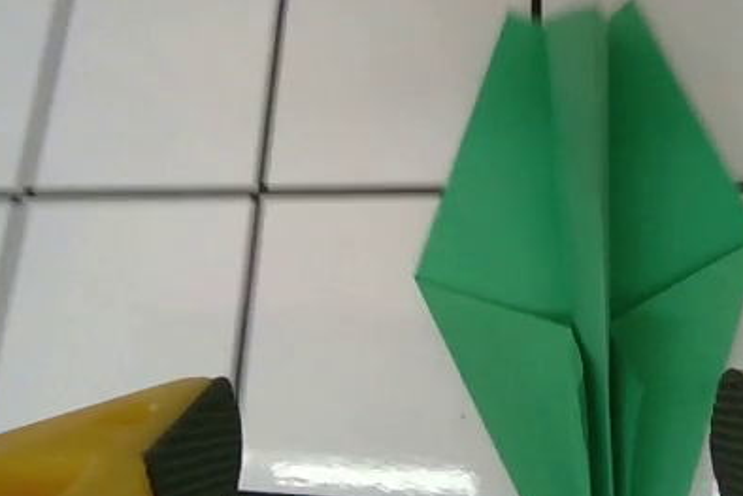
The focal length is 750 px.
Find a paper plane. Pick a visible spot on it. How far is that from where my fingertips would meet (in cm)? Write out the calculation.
Where the fingertips would meet: pixel (476, 414), depth ~ 9.3 cm
Paper plane: pixel (583, 283), depth ~ 22.1 cm
Forward = object depth - fingertip depth = 22.1 - 9.3 = 12.8 cm
Right of the fingertips ~ 3.5 cm
Down from the fingertips ~ 0.8 cm
Total distance = sqrt(forward**2 + right**2 + down**2) = sqrt(12.8**2 + 3.5**2 + 0.8**2) = 13.3 cm
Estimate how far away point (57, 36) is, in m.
0.308
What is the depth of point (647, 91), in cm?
24.5
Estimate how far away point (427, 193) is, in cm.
25.8
